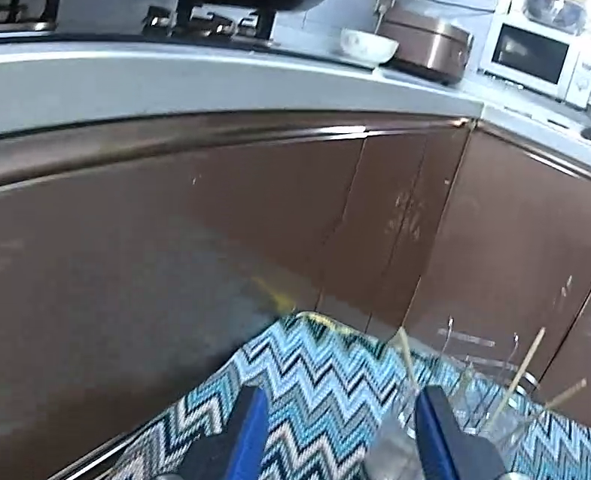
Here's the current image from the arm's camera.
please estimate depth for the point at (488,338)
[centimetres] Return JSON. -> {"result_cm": 120.8}
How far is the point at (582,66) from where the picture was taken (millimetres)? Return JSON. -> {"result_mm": 1285}
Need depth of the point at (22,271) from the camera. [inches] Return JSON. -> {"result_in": 11.0}
